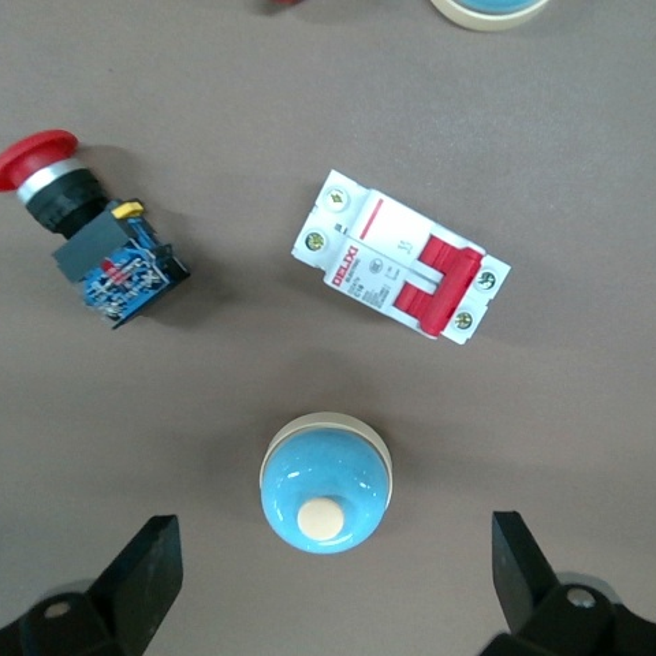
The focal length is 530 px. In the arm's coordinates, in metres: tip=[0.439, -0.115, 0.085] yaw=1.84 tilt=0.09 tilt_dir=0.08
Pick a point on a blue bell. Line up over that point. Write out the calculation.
Blue bell: pixel (327, 484)
Where the gripper would land: (348, 422)
Offset right in the picture ≈ -0.009 m
Offset up in the picture ≈ -0.020 m
Picture right, in the arm's axes = (cos(yaw), sin(yaw)) = (cos(1.84), sin(1.84)) = (-0.266, 0.964)
Picture up, in the arm's axes = (-sin(yaw), cos(yaw)) = (-0.964, -0.266)
Move = offset right · picture right + offset up · picture up = -0.009 · (-0.266, 0.964) + (-0.020) · (-0.964, -0.266) = (0.022, -0.003) m
New position = tip + move = (0.439, -0.115) + (0.022, -0.003) = (0.461, -0.118) m
Distance to move = √(0.022² + (-0.003)²) = 0.022 m
Lined up before moving (within 0.02 m)? 0.022 ≥ 0.02, so no
